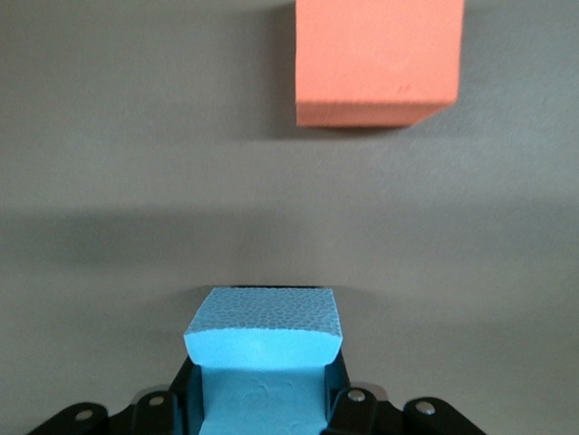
From where the picture was taken, pixel (429, 14) is about 13 centimetres away.
From where the picture was taken, pixel (27, 226) is about 21 centimetres away.
From where the picture was taken, pixel (139, 366) is about 21 centimetres away.
From where the picture was taken, pixel (513, 220) is about 20 centimetres away.
